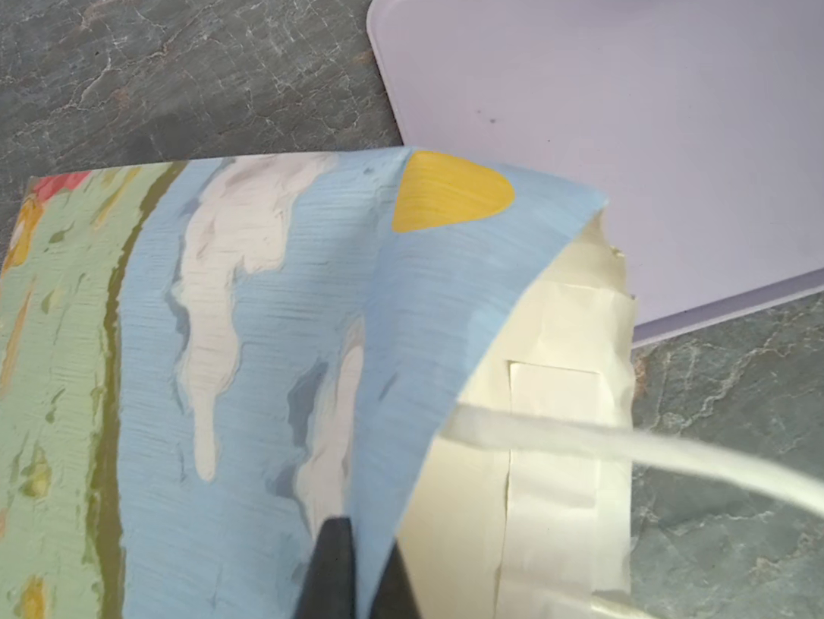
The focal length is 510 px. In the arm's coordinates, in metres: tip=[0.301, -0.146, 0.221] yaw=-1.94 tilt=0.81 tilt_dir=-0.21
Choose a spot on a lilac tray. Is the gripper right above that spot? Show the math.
Lilac tray: pixel (712, 46)
Going straight down, the gripper lands at: (401, 481)
Gap right in the image ≈ 0.203 m
Gap up in the image ≈ 0.235 m
Image right, in the arm's axes = (cos(yaw), sin(yaw)) = (cos(-1.94), sin(-1.94)) = (-0.361, -0.933)
Image up, in the arm's axes = (-sin(yaw), cos(yaw)) = (0.933, -0.361)
Move = gap right · image right + gap up · image up = 0.203 · (-0.361, -0.933) + 0.235 · (0.933, -0.361) = (0.146, -0.274) m
New position = tip + move = (0.301, -0.146) + (0.146, -0.274) = (0.447, -0.420) m
Length of the move = √(0.146² + (-0.274)²) = 0.310 m
Lined up (within 0.02 m)? 0.310 ≥ 0.02, so no
